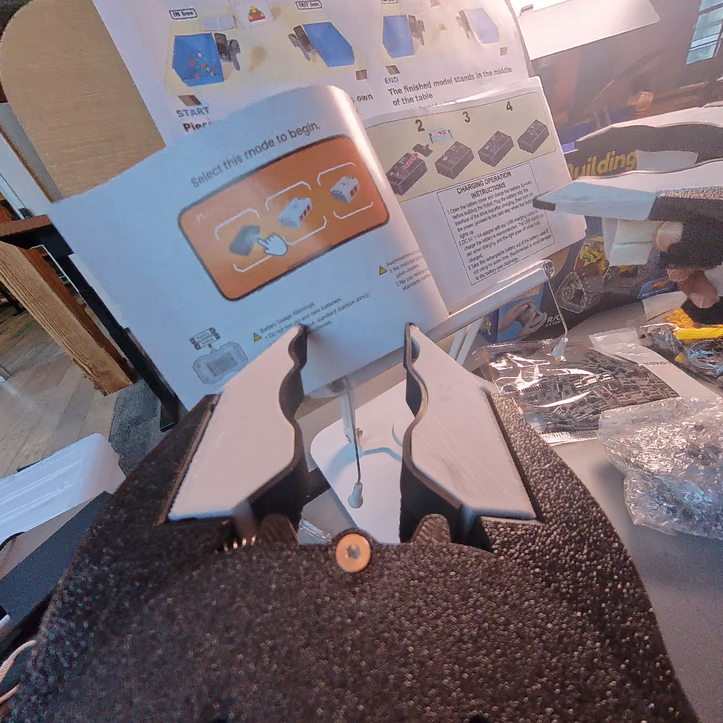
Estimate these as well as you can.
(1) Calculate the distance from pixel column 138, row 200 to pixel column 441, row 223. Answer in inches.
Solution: 7 in
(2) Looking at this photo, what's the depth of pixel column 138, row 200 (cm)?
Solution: 12 cm
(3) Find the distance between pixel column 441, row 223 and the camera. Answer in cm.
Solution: 21 cm
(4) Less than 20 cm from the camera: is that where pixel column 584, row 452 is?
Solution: nope
